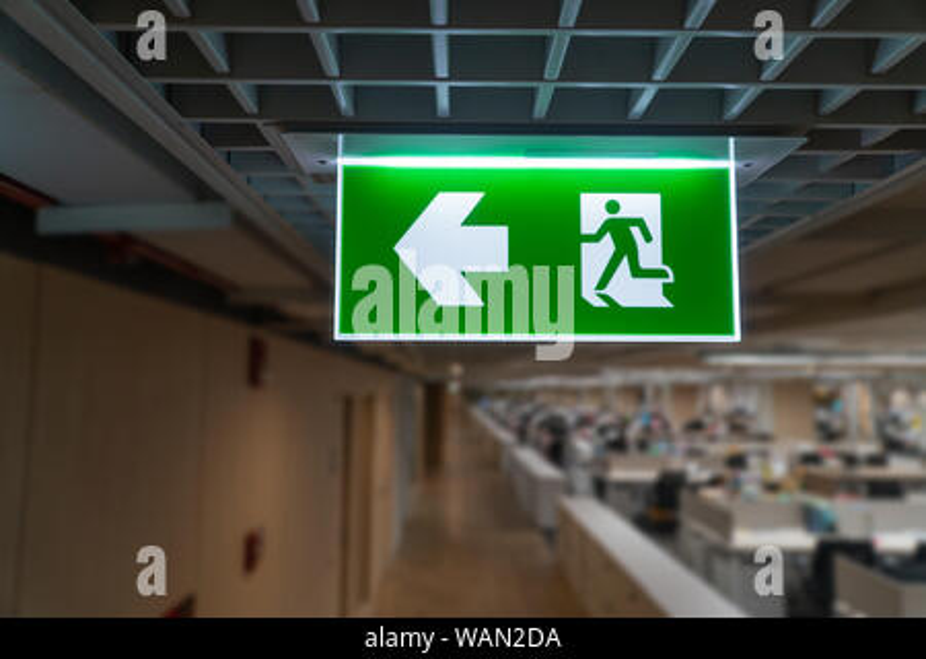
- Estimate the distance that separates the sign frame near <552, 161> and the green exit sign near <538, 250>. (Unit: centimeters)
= 8.4
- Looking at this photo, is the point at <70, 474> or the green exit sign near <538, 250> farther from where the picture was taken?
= point at <70, 474>
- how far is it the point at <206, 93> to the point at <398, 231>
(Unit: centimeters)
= 19.7
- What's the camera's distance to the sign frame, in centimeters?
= 69.5
